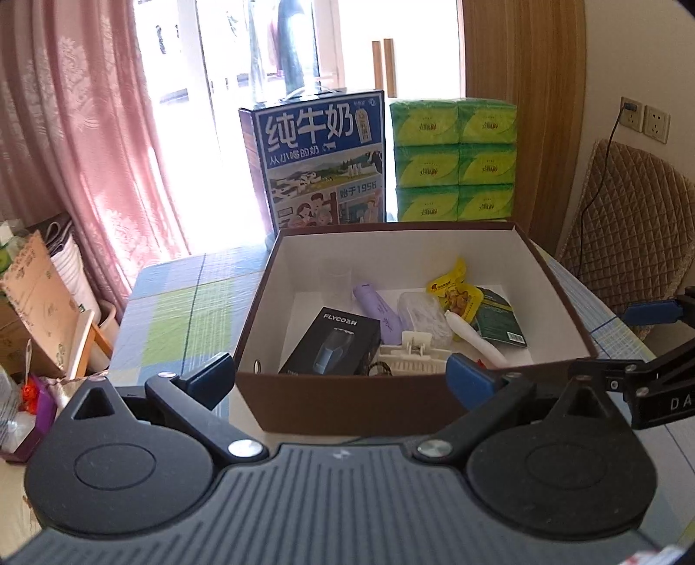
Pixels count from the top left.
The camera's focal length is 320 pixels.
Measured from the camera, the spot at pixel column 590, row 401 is 6.7 centimeters away.
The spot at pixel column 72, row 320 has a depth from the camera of 90.9 centimeters.
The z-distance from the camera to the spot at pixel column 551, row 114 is 59.9 centimeters.
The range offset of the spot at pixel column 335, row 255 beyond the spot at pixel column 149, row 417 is 37.7 centimeters.
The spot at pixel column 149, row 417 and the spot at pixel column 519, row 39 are 81.3 centimeters apart.
